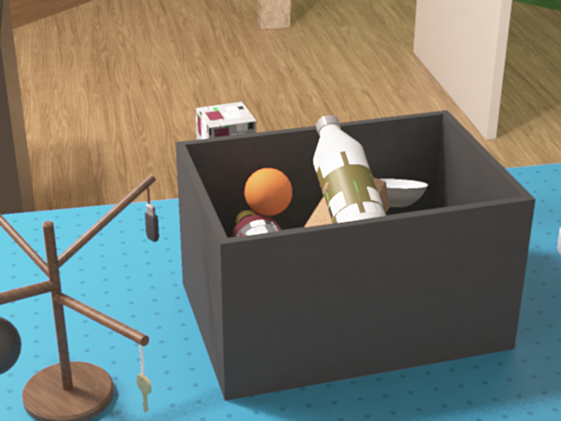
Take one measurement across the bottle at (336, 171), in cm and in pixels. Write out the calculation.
Actual size: about 6.2 cm
Opposite edges: (318, 178), (366, 162)
Apparent size = sqrt((366 - 318)^2 + (178 - 162)^2) = 51 px
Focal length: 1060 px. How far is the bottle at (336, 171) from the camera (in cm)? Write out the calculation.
Depth = focal length * actual size / apparent size = 1060 * 6.2 / 51 = 128.9 cm
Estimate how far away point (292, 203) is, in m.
1.46
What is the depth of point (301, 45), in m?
4.34
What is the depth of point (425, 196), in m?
1.52
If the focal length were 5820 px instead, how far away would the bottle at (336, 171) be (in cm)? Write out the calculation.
Depth = focal length * actual size / apparent size = 5820 * 6.2 / 51 = 707.5 cm
